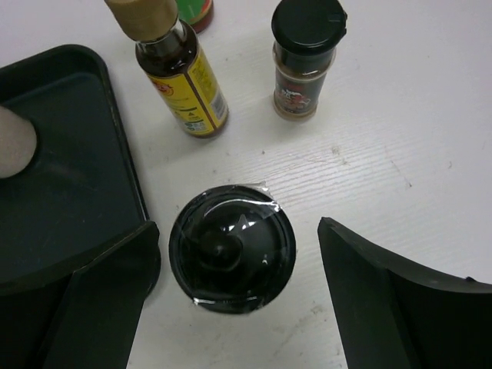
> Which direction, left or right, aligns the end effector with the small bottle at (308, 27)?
That's right.
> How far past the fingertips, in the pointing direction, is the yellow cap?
The yellow cap is 2.5 in ahead.
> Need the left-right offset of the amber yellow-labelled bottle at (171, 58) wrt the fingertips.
1.4 in to the left to line up with the amber yellow-labelled bottle at (171, 58).
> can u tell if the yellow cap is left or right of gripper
Left, as far as I can tell.
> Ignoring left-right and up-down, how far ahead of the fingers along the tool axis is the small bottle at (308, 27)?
The small bottle at (308, 27): 3.6 in.
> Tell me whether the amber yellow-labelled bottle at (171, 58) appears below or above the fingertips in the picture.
In the picture, the amber yellow-labelled bottle at (171, 58) is above the fingertips.
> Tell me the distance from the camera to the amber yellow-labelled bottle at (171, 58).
The amber yellow-labelled bottle at (171, 58) sits about 6.4 in away.
